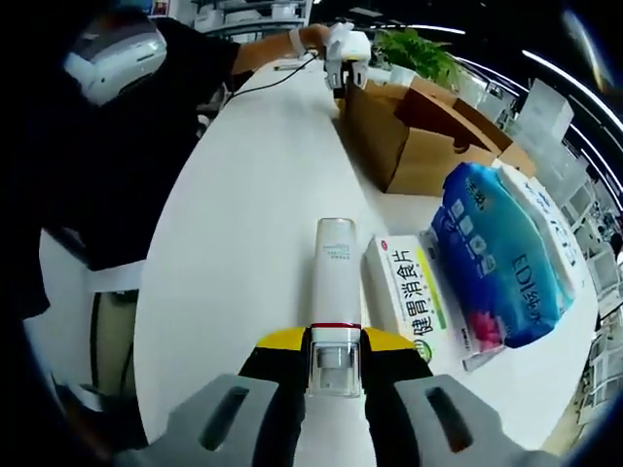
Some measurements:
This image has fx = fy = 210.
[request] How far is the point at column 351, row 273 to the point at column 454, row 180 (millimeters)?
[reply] approximately 116 mm
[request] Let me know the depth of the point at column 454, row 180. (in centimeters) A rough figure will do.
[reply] approximately 14 cm
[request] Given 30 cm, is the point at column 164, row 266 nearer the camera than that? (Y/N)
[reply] Y
